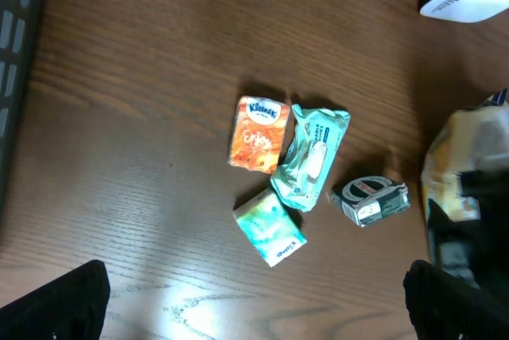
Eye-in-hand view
The true width of the orange packet seen at (263,113) is 5.1 centimeters.
The teal packet seen at (299,178) has a depth from the camera of 32.8 centimeters.
Taking its longest dimension, the orange packet seen at (263,113) measures about 7.5 centimeters.
The distance from the camera to the orange packet seen at (263,113) comes out to 31.3 centimeters.
Taking depth into account, the teal packet seen at (299,178) and the orange packet seen at (263,113) are 7.8 centimeters apart.
